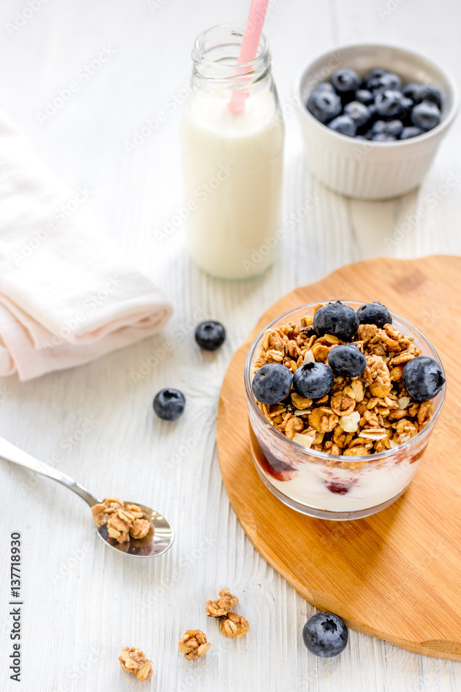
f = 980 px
Where along the depth axis is the glass bowl at (x=330, y=470), counting from the camera?
a: 79 cm b: 17 cm c: 37 cm
Answer: c: 37 cm
Which is at a greater distance from the camera, the glass milk bottle or the blueberry at (x=325, y=634)?
a: the blueberry b: the glass milk bottle
Answer: b: the glass milk bottle
What's the z-distance of the spoon bowl at (x=149, y=541) from the camera?
a: 21 cm b: 79 cm c: 41 cm d: 11 cm
Answer: c: 41 cm
Please report the distance between the lens and the blueberry on granola at (x=336, y=321).
a: 38 cm b: 94 cm c: 60 cm d: 24 cm
Answer: a: 38 cm
quick q: the spot at pixel (x=237, y=568) farther from cam than the spot at pixel (x=61, y=118)?
a: No b: Yes
Answer: a: No
I need to know if the spot at pixel (x=272, y=569) is closer than 25 cm to the camera.
a: No b: Yes
Answer: a: No
Tell me how far into the scene the spot at pixel (x=410, y=521) sits, measured from the camera.
a: 11 cm b: 40 cm c: 78 cm d: 21 cm
Answer: b: 40 cm
How much distance lies between the glass bowl at (x=330, y=470) and the blueberry at (x=325, y=634), point to point?
a: 4 cm b: 7 cm c: 11 cm
Answer: b: 7 cm
